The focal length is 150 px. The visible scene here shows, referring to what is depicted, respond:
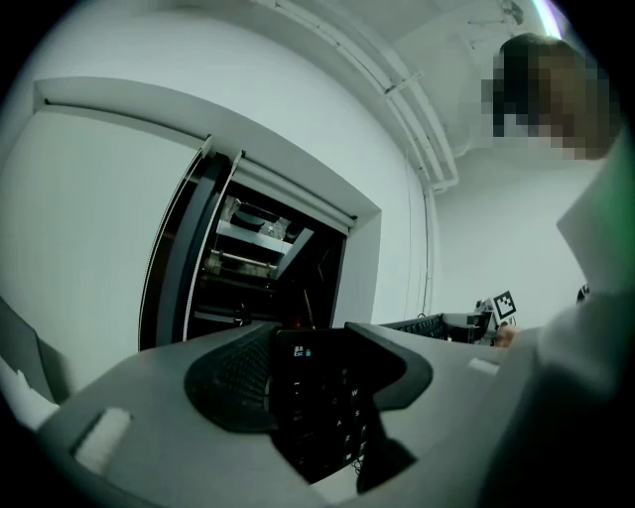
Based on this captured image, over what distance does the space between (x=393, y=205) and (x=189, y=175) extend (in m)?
1.099

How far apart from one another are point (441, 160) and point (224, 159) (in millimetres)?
2318

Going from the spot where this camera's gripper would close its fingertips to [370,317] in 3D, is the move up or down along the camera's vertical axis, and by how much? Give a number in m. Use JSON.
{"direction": "down", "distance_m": 0.254}

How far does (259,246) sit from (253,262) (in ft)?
0.771

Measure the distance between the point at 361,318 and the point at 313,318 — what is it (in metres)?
0.339

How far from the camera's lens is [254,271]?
65.97 inches

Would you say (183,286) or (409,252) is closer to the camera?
(183,286)

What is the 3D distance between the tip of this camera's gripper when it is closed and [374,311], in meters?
0.660

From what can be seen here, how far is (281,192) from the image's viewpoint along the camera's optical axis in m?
0.650

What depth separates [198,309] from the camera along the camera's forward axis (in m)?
0.807

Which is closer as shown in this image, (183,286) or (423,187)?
(183,286)

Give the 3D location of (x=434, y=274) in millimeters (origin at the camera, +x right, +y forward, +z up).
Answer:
(1235, 1326, -232)

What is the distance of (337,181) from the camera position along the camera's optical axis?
2.039ft

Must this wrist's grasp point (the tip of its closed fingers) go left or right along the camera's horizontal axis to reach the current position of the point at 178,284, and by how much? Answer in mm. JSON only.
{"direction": "left", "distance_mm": 466}

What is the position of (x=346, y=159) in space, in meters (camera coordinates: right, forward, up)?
(0.145, 0.641, 0.446)

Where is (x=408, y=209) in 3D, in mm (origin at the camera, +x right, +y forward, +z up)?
(778, 1127, 360)

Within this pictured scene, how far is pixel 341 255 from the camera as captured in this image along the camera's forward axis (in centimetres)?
90.1

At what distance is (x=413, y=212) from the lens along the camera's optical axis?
1.218m

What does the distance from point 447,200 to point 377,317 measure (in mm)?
1919

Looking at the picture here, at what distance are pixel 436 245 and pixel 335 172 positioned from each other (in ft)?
5.127

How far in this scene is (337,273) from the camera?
875 mm

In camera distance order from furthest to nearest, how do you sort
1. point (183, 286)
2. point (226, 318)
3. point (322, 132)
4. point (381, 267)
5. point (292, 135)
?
1. point (226, 318)
2. point (381, 267)
3. point (322, 132)
4. point (292, 135)
5. point (183, 286)

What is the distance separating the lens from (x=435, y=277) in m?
1.328

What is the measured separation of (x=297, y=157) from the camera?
1.706 feet

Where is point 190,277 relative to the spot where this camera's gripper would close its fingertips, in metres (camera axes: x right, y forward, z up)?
(-0.452, 0.321, -0.035)

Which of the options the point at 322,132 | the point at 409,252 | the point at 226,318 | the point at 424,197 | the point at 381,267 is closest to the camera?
the point at 322,132

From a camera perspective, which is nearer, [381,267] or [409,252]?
[381,267]
